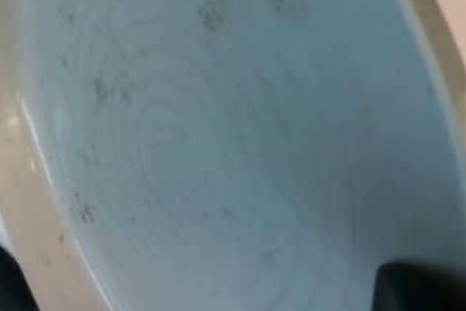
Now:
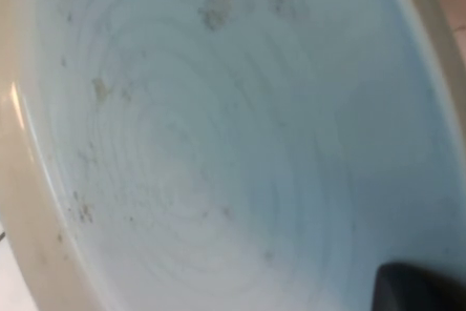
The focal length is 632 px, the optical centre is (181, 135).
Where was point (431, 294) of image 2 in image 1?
on the gripper
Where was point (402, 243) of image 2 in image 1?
moved
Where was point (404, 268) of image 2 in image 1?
on the gripper
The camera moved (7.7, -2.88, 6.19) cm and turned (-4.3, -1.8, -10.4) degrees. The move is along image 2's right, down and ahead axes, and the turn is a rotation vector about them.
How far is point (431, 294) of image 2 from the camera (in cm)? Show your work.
In image 1: it moves with the camera, so can't triangulate
Depth by eye ≈ 9.9 cm
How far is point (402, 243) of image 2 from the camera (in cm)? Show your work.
In image 1: it moved, so can't triangulate
Depth by eye ≈ 11.7 cm
